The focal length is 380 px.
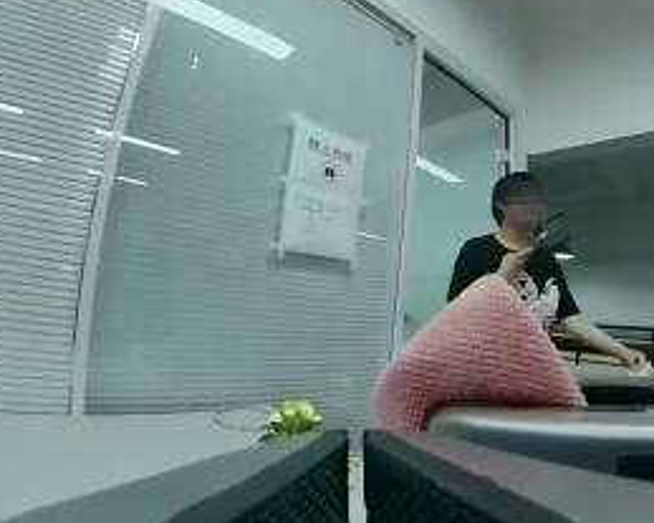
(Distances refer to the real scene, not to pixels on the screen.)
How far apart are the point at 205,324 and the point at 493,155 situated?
5.977 ft

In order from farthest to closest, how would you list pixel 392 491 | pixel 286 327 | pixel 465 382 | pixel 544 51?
pixel 544 51 → pixel 286 327 → pixel 465 382 → pixel 392 491

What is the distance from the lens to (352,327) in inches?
53.28

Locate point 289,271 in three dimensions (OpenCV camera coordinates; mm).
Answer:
(-120, 32, 1205)

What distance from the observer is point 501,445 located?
0.334 feet

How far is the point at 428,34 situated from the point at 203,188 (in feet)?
4.40

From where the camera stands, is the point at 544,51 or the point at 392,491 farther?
the point at 544,51

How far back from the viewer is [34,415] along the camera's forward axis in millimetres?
756

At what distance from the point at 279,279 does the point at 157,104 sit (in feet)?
2.03

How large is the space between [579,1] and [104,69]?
2.72 meters

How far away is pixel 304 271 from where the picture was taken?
4.054 feet

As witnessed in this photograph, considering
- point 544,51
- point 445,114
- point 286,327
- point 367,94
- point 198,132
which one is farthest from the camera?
point 544,51

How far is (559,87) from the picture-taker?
200.3 cm

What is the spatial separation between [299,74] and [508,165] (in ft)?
4.84

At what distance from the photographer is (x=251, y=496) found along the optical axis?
0.234 ft

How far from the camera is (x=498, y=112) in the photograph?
6.780 feet

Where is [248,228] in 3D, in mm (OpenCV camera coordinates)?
(-234, -97, 1122)

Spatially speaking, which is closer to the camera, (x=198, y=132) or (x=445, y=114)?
(x=198, y=132)

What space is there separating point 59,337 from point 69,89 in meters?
0.61

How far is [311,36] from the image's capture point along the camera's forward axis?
4.073 feet

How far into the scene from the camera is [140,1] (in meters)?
0.89

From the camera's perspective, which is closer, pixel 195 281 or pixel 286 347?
pixel 195 281

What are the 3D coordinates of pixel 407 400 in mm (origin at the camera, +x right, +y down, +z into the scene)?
(28, 49, 129)
